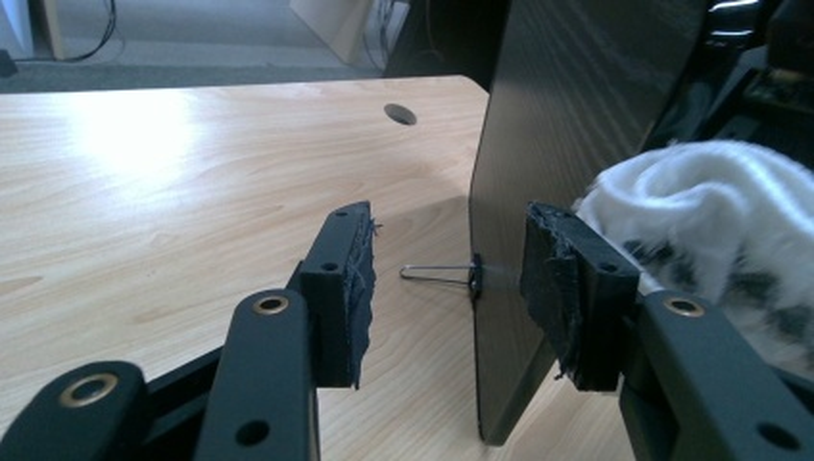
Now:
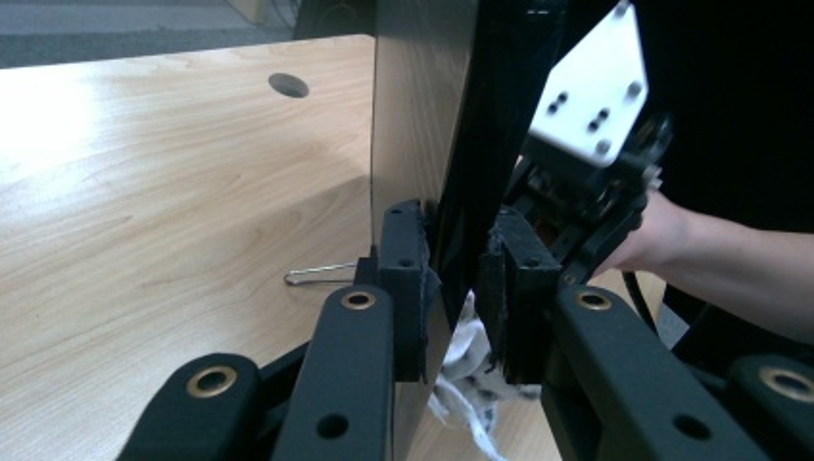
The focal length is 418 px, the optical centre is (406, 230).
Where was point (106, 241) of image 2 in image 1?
[265, 222]
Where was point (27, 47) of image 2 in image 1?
[166, 76]
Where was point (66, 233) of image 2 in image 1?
[238, 213]
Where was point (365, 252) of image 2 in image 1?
[465, 261]
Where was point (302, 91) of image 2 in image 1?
[410, 120]
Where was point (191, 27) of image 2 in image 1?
[293, 65]
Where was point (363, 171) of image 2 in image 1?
[463, 192]
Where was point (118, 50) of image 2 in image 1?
[232, 82]
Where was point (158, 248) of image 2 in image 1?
[302, 234]
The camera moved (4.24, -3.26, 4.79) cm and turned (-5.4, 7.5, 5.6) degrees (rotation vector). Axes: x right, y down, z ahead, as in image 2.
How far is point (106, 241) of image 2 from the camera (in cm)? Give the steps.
Match in image 1: (265, 222)
Lens distortion: small
With the camera's turn undone = (265, 222) rotated by (5.4, -7.5, -5.6) degrees = (198, 198)
Shift in x = 198 - 106 = 92 px
Pixels from centre = 198 - 406 = -208 px
Depth = (focal length × move right - pixels from centre × move ahead) / shift = (418 × 4.24 - (-208) × 4.79) / 92 = (1772.32 - (-996.32)) / 92 = 2768.64 / 92 = 30.1 cm
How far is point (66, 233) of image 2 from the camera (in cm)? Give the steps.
Match in image 1: (238, 213)
Lens distortion: small
With the camera's turn undone = (238, 213) rotated by (5.4, -7.5, -5.6) degrees = (166, 191)
Shift in x = 166 - 66 = 100 px
Pixels from centre = 166 - 406 = -240 px
Depth = (focal length × move right - pixels from centre × move ahead) / shift = (418 × 4.24 - (-240) × 4.79) / 100 = (1772.32 - (-1149.6)) / 100 = 2921.92 / 100 = 29.2 cm
